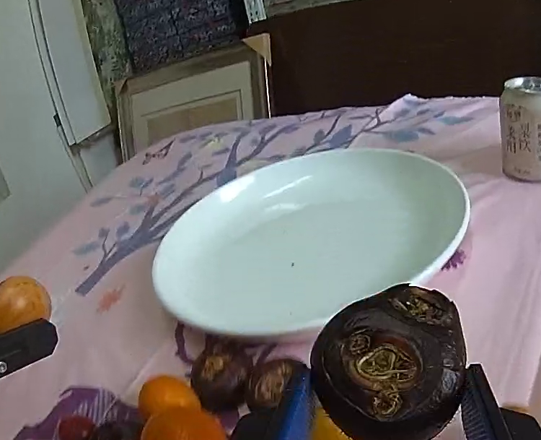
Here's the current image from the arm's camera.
### Can you tell how far the drink can located at (531, 130) is from the camera?
A: 0.335 metres
B: 1.162 metres
C: 0.624 metres
A

### Compute the depth of pixel (534, 250) in camera coordinates.
A: 0.128 metres
B: 0.027 metres
C: 0.059 metres
D: 0.278 metres
D

### Checking: how far is pixel (167, 101) from my camera right now?
A: 2.095 metres
B: 1.457 metres
B

### Distance of pixel (539, 302) from the lens?
A: 0.237 metres
B: 0.441 metres
C: 1.525 metres
D: 0.820 metres
A

